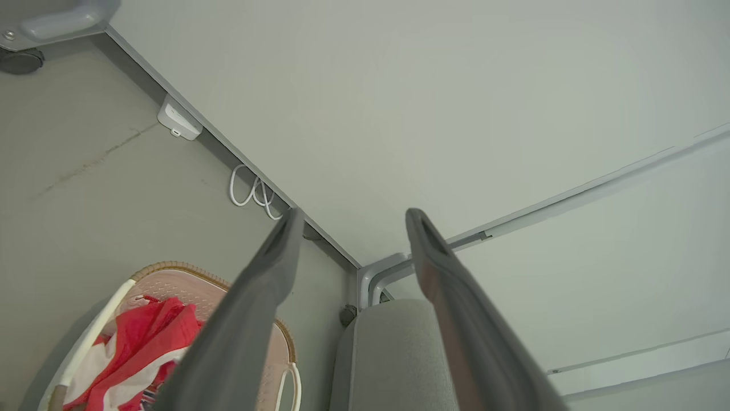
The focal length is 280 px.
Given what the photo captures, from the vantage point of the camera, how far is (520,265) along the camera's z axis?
0.936 metres

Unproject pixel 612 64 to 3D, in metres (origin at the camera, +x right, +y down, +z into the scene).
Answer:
(0.512, -0.271, 0.547)

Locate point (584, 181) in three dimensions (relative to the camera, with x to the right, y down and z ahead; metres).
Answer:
(0.587, -0.041, 0.724)

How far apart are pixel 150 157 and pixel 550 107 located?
34.35 inches

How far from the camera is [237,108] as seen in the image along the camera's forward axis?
24.86 inches

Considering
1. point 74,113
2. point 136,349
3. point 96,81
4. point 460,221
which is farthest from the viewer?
point 460,221

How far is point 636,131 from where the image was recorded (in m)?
0.632

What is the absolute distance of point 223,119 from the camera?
2.127ft

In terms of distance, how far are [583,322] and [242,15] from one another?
1.574 m

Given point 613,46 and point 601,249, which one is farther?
point 601,249

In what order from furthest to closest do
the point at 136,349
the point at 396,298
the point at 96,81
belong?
the point at 396,298, the point at 96,81, the point at 136,349

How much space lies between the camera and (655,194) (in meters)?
0.730

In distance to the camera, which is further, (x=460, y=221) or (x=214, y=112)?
(x=460, y=221)

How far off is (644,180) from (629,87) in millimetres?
287

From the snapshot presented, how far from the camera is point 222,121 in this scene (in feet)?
2.139

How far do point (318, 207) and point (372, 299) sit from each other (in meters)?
0.396

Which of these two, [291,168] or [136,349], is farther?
[291,168]

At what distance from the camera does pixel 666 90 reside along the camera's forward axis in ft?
1.877

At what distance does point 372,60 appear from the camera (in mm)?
562

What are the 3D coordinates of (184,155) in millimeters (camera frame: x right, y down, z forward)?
(-422, -97, 650)

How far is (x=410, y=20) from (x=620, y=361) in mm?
1730

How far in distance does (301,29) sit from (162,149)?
0.400 meters

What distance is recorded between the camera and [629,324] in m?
1.128
